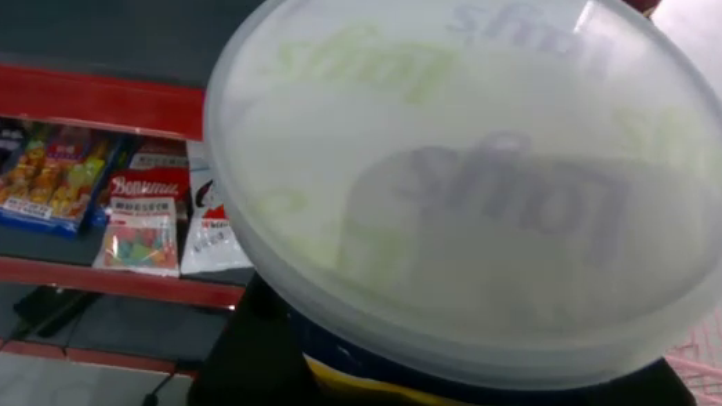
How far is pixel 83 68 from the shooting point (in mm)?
330

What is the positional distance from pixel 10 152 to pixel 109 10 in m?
0.56

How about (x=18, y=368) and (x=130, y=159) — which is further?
(x=18, y=368)

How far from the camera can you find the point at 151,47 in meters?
0.34

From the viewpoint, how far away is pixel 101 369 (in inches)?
41.55

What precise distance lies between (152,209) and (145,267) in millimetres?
88

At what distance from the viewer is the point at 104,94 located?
1.072ft

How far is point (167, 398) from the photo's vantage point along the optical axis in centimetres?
103.2

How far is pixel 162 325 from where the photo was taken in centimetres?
103.9

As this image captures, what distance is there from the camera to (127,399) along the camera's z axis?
1031 mm

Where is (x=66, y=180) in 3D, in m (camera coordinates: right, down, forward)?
(-0.468, -0.036, 0.730)

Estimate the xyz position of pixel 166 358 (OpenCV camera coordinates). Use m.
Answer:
(-0.431, 0.345, 1.013)

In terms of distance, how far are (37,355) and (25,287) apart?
15.4 cm

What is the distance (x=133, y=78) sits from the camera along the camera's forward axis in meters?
0.33

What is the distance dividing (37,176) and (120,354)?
0.47 metres

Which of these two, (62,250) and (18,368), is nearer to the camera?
(62,250)

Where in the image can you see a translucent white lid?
(482, 158)

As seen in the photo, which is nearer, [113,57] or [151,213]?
[113,57]
